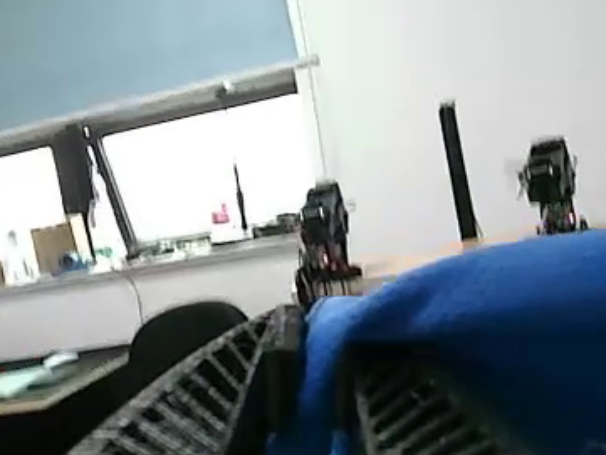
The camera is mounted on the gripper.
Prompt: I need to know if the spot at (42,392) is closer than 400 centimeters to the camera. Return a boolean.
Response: True

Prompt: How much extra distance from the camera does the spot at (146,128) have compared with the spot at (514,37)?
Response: 55 centimeters.

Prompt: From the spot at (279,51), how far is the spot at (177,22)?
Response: 35 centimeters.

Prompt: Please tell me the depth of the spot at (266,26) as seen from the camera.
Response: 229 centimeters.

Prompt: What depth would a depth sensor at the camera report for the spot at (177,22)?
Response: 238 centimeters.

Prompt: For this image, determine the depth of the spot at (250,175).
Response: 247 centimeters.

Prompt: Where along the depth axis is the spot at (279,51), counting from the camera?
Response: 228 centimeters.

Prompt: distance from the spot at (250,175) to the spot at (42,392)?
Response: 88 centimeters.

